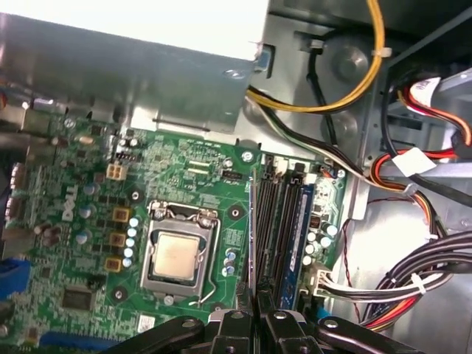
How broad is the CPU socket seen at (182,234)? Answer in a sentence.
The CPU socket seen at (182,234) has a width of 1.9 inches.

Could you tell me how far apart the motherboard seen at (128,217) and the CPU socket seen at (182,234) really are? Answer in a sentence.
Measured in 3D, the distance from the motherboard seen at (128,217) to the CPU socket seen at (182,234) is 1.6 inches.

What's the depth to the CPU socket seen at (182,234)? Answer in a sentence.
Measured from the camera, the CPU socket seen at (182,234) is 8.5 inches away.

